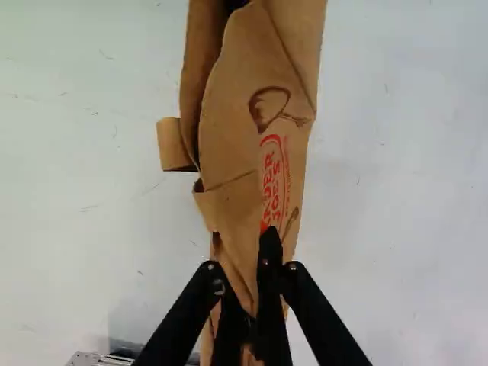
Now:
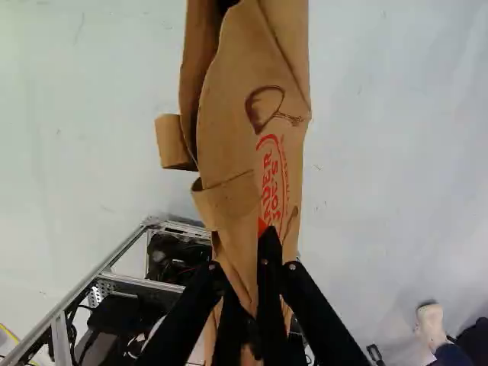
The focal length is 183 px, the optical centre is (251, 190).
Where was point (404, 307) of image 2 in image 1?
out of view
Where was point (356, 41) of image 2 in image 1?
[350, 125]
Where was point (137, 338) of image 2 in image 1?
out of view
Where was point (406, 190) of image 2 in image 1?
[426, 295]
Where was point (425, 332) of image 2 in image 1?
out of view
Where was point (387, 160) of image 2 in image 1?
[401, 263]
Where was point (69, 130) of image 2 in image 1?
out of view
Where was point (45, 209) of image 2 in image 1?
out of view
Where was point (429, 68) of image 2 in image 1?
[448, 152]
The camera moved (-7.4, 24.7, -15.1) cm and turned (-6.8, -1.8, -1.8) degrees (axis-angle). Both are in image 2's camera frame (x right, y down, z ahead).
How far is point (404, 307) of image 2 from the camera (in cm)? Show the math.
Match in image 1: out of view, so can't triangulate
Estimated depth ≈ 87.3 cm
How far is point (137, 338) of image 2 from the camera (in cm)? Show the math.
Match in image 1: out of view, so can't triangulate
Estimated depth ≈ 39.8 cm
